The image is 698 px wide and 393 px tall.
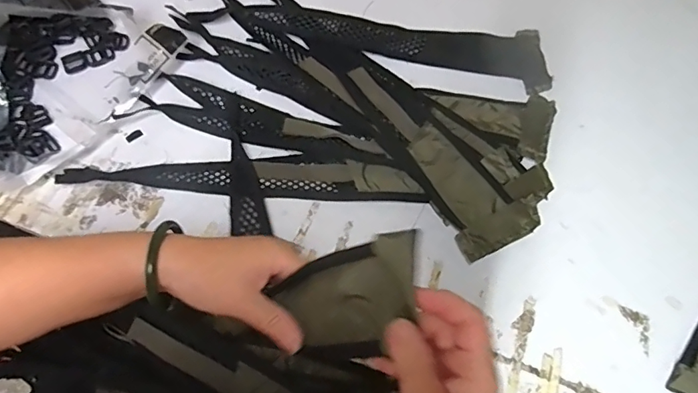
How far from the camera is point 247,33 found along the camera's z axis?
0.639 meters

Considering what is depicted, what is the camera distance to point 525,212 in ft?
1.689

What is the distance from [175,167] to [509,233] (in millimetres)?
378

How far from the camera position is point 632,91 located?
616 mm

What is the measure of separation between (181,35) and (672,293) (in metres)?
0.617

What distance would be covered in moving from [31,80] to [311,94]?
34.4 cm

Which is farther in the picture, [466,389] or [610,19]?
[610,19]

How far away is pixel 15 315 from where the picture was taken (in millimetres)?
319

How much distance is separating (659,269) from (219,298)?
18.04 inches

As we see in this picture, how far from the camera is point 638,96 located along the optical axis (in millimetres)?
612

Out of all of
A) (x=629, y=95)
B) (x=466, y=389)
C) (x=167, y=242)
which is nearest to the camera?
(x=466, y=389)

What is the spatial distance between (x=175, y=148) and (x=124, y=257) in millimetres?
247

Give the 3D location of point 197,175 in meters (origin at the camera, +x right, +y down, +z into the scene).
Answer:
(-0.172, -0.024, 0.545)

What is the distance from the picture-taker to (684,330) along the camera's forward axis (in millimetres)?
479

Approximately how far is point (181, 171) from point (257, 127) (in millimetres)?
102

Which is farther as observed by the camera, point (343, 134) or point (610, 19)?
point (610, 19)

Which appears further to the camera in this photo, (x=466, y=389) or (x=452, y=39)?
(x=452, y=39)

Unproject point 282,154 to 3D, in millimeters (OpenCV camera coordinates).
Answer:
(-77, -49, 557)

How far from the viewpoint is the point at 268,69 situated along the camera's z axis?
1.977 ft

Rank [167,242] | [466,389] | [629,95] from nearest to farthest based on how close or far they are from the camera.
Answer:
[466,389] < [167,242] < [629,95]

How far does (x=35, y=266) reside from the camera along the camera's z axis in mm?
325

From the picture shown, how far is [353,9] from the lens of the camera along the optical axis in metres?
0.670

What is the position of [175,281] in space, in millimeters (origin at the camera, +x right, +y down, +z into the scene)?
(-122, 60, 333)
